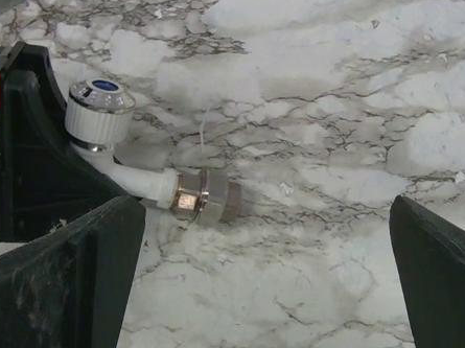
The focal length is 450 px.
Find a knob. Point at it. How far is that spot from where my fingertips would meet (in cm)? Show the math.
Where the fingertips would meet: pixel (263, 208), depth ≈ 14.9 cm
Knob: pixel (99, 100), depth ≈ 26.4 cm
Forward = object depth - fingertip depth = 26.4 - 14.9 = 11.5 cm
Right of the fingertips ≈ -10.0 cm
Down from the fingertips ≈ -4.8 cm
Distance = √(forward² + right² + down²) = √(11.5² + (-10.0)² + (-4.8)²) = 16.0 cm
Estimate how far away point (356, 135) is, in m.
0.333
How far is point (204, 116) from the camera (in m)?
0.360
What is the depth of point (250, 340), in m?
0.312
